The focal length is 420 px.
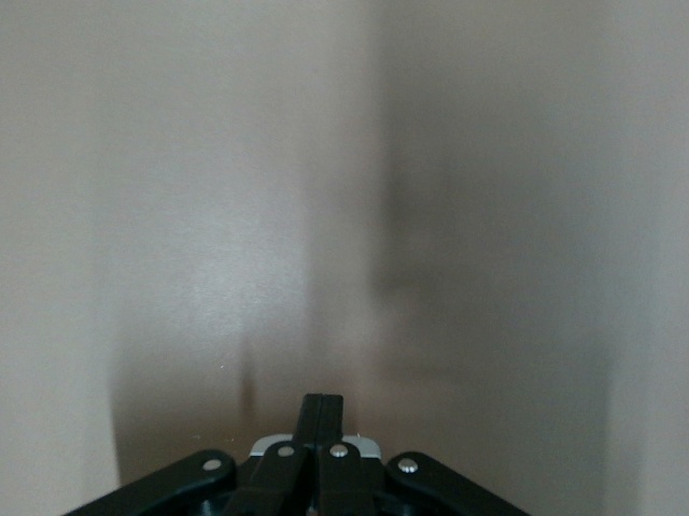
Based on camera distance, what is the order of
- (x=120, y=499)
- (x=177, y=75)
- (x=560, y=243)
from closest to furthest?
(x=120, y=499)
(x=177, y=75)
(x=560, y=243)

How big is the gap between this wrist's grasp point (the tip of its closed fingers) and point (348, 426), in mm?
149

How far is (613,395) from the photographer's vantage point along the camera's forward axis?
12.10 inches

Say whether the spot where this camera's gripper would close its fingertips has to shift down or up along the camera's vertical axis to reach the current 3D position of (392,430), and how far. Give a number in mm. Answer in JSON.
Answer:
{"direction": "down", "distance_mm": 60}

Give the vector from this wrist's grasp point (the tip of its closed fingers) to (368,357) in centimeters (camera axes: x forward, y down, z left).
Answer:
(13.3, 0.5, -2.5)

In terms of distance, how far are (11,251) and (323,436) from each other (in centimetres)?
27.2

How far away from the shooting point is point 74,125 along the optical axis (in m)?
0.270

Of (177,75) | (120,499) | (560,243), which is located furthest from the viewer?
(560,243)

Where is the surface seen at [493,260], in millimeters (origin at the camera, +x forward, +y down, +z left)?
(292, -1, -102)

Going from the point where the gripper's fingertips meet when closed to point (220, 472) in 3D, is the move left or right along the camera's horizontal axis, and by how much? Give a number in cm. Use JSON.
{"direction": "left", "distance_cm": 2.3}

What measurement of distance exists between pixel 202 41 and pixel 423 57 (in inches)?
5.67

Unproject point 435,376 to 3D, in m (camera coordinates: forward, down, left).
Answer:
(0.300, 0.082, -0.063)

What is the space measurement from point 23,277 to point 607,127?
41.2 centimetres

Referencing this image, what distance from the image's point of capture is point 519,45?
0.275 metres

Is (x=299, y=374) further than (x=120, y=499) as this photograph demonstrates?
Yes

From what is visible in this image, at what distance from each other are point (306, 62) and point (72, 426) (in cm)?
30.0

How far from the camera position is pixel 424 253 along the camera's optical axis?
0.290 meters

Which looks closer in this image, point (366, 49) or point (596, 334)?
point (366, 49)

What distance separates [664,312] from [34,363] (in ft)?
1.479

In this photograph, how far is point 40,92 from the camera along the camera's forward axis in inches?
10.52

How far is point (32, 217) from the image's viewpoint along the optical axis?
10.89 inches

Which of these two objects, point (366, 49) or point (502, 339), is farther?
point (502, 339)

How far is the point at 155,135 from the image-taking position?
0.273 m

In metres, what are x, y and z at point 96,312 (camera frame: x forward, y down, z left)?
(0.286, 0.034, 0.173)

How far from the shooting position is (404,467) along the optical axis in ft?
0.354

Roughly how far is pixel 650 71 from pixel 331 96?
0.713 feet

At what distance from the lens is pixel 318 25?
0.882ft
